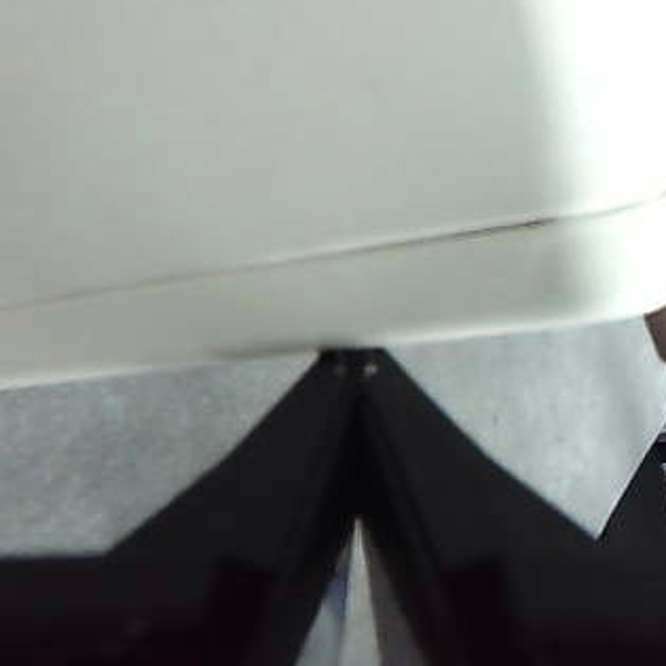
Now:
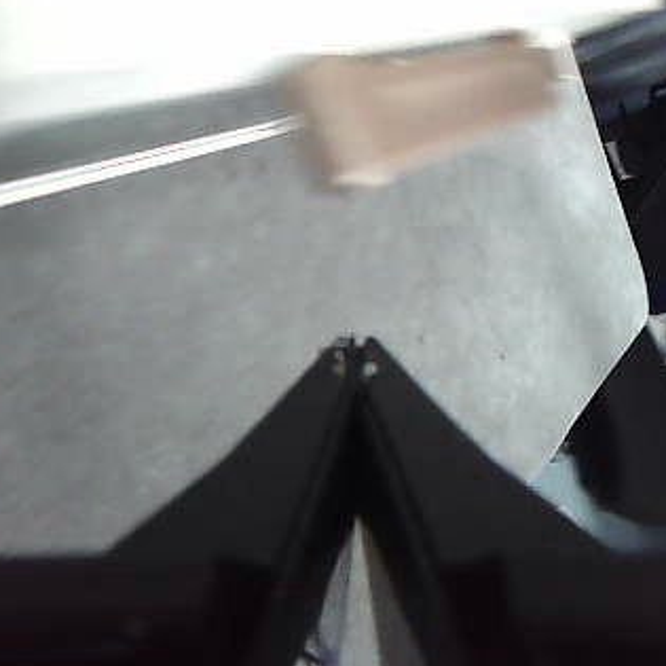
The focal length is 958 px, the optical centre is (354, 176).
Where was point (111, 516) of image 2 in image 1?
hidden
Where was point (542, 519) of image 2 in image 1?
on the gripper
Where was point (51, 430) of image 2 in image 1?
hidden
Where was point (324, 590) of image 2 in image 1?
on the gripper
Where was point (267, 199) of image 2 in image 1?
hidden
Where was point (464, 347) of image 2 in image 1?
[527, 429]
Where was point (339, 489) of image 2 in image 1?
on the gripper
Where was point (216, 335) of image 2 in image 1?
hidden
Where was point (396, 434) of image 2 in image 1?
on the gripper
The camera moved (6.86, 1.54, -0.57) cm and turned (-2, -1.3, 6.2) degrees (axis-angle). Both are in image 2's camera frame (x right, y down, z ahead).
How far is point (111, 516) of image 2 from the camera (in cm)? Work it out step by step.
Match in image 1: hidden, so can't triangulate
Estimated depth ≈ 34.9 cm
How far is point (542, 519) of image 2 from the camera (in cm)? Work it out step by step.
Match in image 1: it moves with the camera, so can't triangulate
Estimated depth ≈ 8.4 cm
